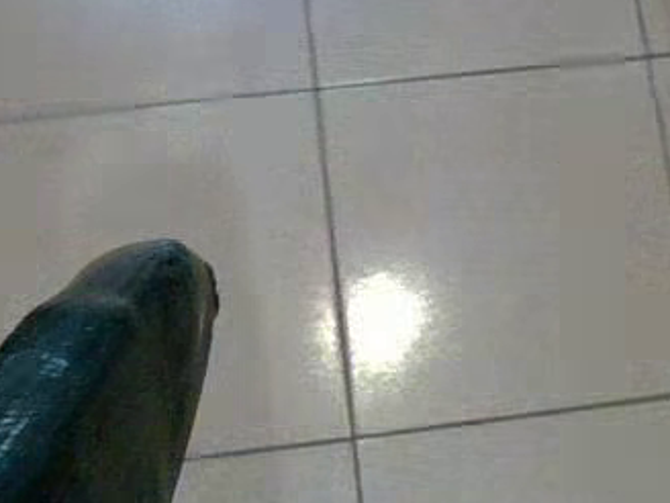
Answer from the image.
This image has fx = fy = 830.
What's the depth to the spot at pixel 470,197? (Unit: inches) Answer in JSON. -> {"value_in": 27.1}
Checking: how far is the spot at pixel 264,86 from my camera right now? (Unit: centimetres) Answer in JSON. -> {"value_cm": 71.9}
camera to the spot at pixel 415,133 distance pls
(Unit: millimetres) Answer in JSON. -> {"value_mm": 702}
